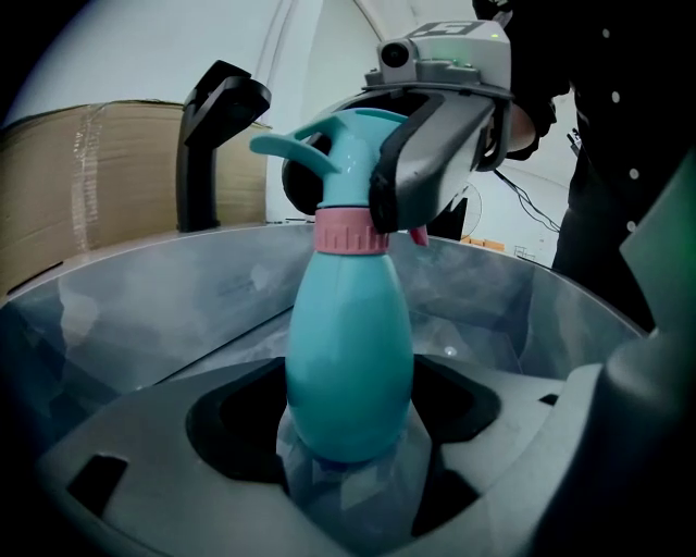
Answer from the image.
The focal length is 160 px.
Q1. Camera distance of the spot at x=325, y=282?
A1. about 2.3 inches

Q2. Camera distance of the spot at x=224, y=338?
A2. about 6.7 inches

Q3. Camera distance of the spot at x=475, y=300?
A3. about 8.9 inches

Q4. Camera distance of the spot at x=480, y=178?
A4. about 102.8 inches

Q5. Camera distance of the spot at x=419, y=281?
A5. about 10.4 inches

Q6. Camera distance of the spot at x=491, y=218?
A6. about 114.9 inches

